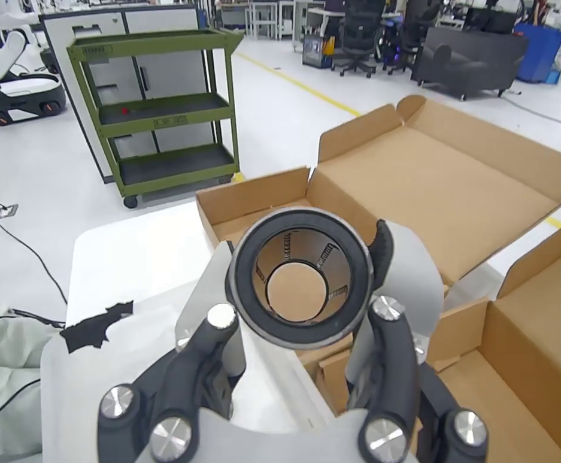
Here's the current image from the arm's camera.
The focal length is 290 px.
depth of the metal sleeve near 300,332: 9.5 cm.
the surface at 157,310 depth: 28.6 cm.
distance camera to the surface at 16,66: 252.7 cm.
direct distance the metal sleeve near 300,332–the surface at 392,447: 4.7 cm.
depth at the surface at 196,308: 9.2 cm.
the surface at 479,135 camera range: 43.6 cm.
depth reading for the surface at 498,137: 41.6 cm.
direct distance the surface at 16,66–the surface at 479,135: 367.8 cm.
